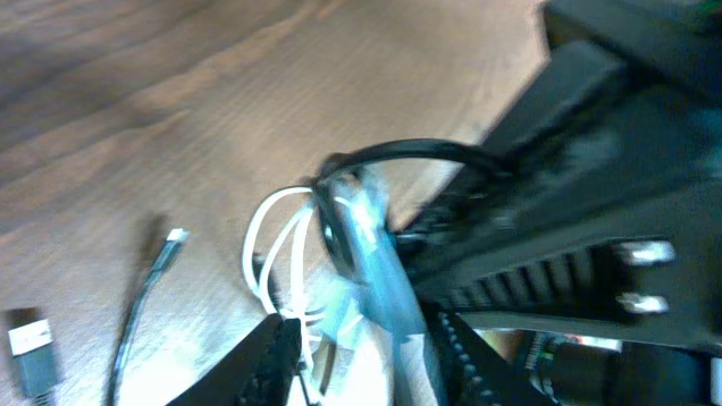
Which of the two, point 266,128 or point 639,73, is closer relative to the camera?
point 639,73

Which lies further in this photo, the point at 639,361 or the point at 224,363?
the point at 639,361

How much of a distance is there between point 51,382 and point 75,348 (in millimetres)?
16

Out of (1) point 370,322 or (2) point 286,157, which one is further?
(2) point 286,157

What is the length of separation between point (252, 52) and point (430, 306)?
24.3cm

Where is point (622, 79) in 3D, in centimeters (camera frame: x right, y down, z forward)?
(4.9, -2.3, 6.9)

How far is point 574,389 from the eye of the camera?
0.357m

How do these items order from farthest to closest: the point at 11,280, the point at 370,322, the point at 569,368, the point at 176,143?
the point at 569,368
the point at 176,143
the point at 11,280
the point at 370,322

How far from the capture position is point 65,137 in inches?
7.77

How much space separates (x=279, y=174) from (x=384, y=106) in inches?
4.99

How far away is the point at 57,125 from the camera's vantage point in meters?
0.196

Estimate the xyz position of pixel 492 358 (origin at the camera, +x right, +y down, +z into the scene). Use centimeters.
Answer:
(2.5, 3.0, 7.0)

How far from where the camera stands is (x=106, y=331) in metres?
0.196

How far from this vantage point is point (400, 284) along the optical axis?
9.1 cm

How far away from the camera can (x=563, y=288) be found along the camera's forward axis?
3.64 inches

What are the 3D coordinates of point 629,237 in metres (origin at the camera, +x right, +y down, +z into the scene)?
(0.047, 0.006, 0.063)

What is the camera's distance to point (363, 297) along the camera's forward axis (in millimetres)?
99

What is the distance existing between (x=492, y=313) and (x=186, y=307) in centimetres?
19.0

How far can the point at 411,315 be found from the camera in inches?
3.64

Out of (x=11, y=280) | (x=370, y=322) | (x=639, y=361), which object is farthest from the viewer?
(x=639, y=361)

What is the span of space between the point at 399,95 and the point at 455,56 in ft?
0.373

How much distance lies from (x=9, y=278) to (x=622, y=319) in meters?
0.249

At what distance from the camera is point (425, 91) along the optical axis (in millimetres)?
376
